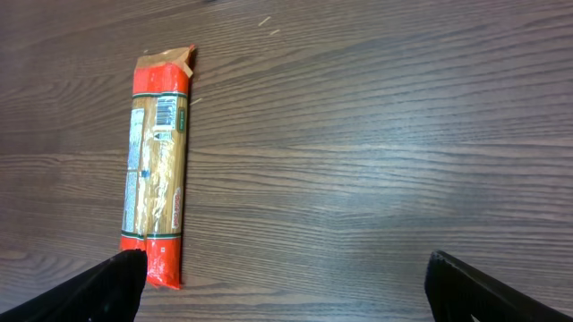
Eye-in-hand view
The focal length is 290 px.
Operator: How much farther forward along the approach axis is the long orange-ended pasta packet located at <158, 130> than the fingertips, in meters? Digits only.
Robot: 0.278
Operator: Should the TCP slide left or right to align with the long orange-ended pasta packet located at <158, 130>?
Robot: left
